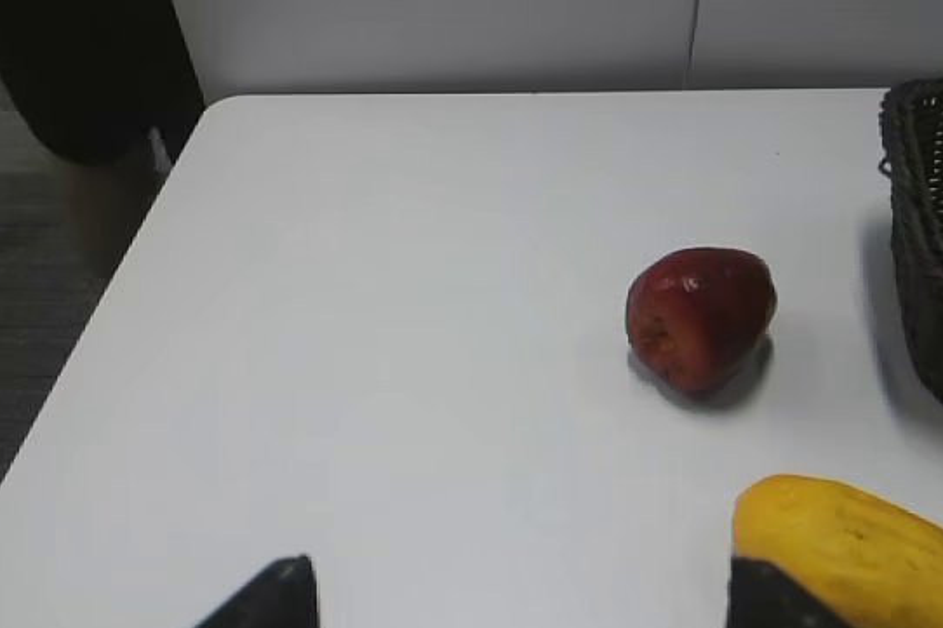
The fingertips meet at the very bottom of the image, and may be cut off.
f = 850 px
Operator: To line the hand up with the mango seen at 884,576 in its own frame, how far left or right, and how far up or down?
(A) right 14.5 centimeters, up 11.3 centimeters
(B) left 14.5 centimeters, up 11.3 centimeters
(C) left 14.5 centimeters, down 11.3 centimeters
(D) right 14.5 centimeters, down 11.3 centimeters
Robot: D
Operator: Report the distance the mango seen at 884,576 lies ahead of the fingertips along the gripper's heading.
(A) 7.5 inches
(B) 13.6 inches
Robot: A
